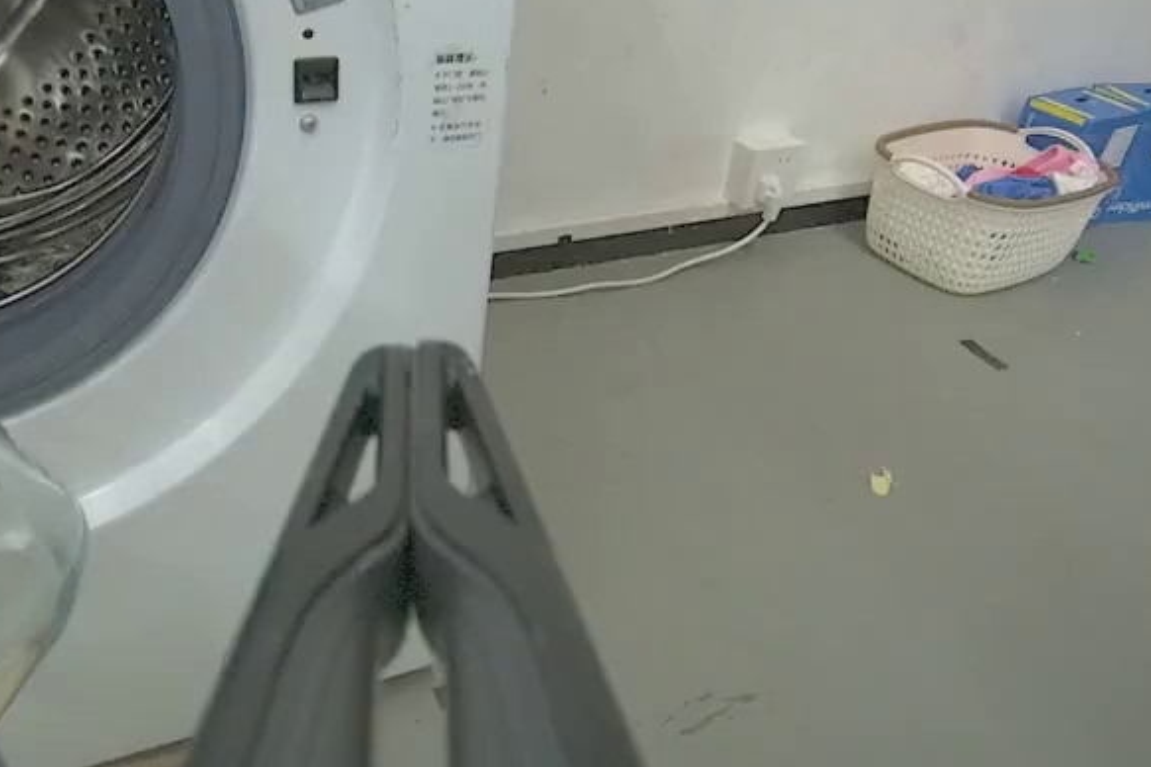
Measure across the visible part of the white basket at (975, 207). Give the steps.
Real size ≈ 28.3 cm
Endpoints: (871, 197), (1089, 219)
Apparent size = √((1089 − 871)² + (219 − 197)²) = 219 px
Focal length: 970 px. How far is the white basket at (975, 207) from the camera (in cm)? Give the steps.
Depth = focal length × real size / apparent size = 970 × 28.3 / 219 = 125.3 cm
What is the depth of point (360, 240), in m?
0.496
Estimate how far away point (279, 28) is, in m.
0.436
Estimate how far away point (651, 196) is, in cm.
126.4
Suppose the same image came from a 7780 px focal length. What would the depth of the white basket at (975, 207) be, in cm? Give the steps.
Depth = focal length × real size / apparent size = 7780 × 28.3 / 219 = 1005.4 cm
